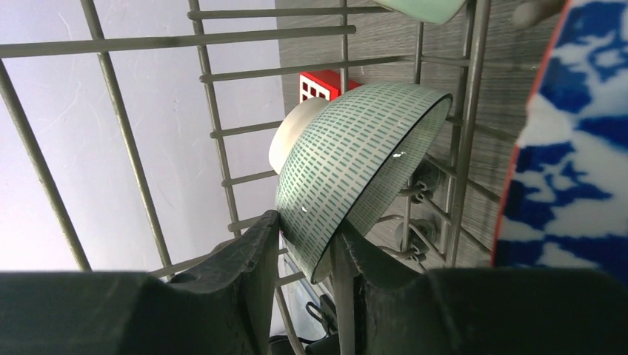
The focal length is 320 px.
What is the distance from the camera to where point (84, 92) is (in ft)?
1.63

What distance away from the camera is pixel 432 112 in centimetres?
15.5

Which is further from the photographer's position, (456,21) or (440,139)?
(440,139)

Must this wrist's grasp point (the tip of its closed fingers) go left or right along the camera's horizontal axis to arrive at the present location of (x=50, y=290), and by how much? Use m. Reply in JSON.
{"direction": "left", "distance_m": 0.024}

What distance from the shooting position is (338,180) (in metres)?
0.12

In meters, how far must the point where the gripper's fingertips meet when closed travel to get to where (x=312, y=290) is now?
0.48

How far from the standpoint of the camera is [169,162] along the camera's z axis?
0.58 metres

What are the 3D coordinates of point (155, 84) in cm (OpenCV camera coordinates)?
(-25.8, -16.3, 53.3)

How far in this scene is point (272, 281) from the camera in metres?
0.11

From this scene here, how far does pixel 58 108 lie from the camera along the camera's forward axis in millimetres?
489

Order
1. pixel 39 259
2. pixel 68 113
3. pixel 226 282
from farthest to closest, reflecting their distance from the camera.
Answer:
pixel 39 259
pixel 68 113
pixel 226 282

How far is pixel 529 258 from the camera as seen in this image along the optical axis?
0.05 meters

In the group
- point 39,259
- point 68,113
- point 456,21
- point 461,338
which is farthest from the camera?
point 39,259

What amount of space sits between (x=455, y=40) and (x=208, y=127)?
0.47 meters

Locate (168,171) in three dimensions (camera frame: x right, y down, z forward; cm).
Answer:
(-25.9, -1.9, 58.5)

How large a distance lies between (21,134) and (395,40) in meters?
0.25

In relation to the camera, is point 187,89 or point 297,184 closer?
point 297,184

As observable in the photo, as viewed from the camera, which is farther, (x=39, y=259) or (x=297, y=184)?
(x=39, y=259)

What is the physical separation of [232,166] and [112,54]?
10.51 inches

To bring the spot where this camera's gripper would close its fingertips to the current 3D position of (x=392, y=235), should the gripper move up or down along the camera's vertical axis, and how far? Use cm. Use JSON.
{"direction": "down", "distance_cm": 3.6}

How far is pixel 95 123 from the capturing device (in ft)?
1.69

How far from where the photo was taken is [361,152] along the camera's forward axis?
0.11 metres

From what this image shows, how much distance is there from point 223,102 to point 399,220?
41.6cm

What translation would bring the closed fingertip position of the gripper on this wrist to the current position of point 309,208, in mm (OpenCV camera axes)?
(3, -8, -25)

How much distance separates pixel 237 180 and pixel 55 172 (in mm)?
492

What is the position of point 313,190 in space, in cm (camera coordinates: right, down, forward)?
(0.1, 0.3, 12.3)
